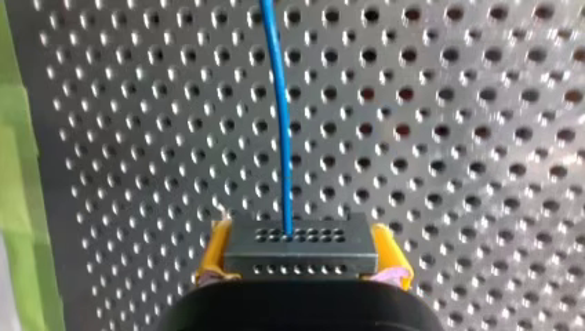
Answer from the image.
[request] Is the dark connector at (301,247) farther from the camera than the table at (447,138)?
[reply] No.
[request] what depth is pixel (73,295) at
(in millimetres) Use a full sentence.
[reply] Relative to the camera, pixel (73,295) sits at a depth of 315 millimetres.
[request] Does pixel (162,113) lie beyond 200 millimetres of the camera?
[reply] Yes.
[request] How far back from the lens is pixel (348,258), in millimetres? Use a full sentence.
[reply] Looking through the camera, pixel (348,258) is about 107 millimetres away.
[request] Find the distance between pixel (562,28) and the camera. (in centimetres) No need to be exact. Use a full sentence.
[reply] The depth of pixel (562,28) is 20 centimetres.
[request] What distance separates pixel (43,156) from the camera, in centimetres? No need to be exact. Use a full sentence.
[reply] In camera coordinates, pixel (43,156) has a depth of 28 centimetres.
